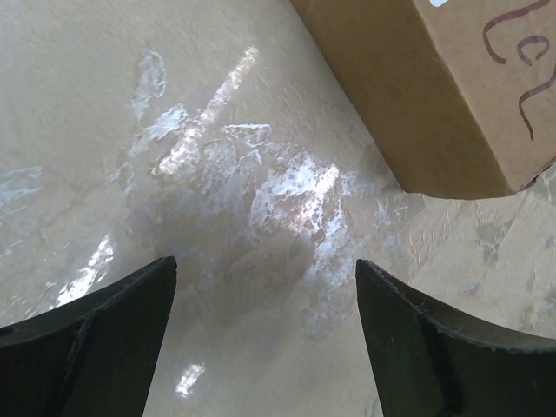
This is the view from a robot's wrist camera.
Is the box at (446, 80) left or right of the gripper, and by how much (millimetres)?

right 67 millimetres

How far ahead along the tool axis is the box from the TCP (millimetres)?

34 millimetres

